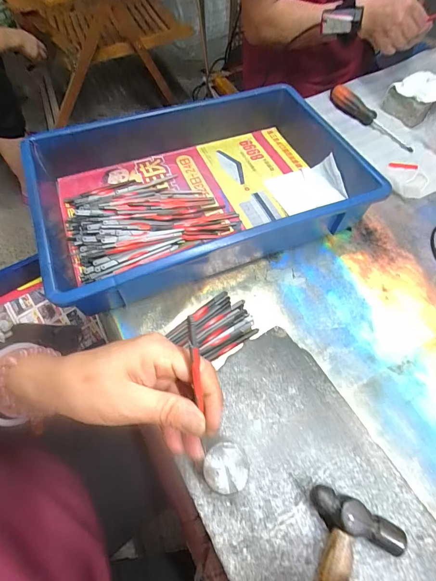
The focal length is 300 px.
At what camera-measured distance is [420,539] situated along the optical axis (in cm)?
22.0

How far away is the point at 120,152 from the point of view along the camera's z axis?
0.49 m

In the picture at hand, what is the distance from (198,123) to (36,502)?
1.741 ft

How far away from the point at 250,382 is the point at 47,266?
0.788ft

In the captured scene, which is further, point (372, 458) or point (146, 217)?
point (146, 217)

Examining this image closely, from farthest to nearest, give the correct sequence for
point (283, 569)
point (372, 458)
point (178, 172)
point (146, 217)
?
point (178, 172)
point (146, 217)
point (372, 458)
point (283, 569)

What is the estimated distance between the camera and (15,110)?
37.48 inches

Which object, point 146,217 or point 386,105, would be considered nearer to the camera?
point 146,217

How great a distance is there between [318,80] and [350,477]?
79.7cm

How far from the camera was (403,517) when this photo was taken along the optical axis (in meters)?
0.23

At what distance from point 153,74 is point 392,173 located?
128.9 centimetres

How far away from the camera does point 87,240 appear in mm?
385

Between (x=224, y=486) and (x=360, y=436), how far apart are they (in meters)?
0.12

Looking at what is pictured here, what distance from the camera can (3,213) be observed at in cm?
122.4

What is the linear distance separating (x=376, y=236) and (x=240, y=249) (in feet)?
0.67

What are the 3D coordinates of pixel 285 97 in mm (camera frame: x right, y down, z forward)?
(114, -325, 509)

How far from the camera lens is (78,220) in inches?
16.05

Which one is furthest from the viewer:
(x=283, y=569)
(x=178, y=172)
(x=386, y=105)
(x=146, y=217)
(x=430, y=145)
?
(x=386, y=105)

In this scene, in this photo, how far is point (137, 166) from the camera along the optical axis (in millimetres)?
500

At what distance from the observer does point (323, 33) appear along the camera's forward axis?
0.57 meters

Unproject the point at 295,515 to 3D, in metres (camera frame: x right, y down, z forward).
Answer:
(0.058, 0.169, 0.227)

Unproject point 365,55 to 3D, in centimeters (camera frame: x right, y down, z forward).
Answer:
(35.1, -56.1, 72.0)
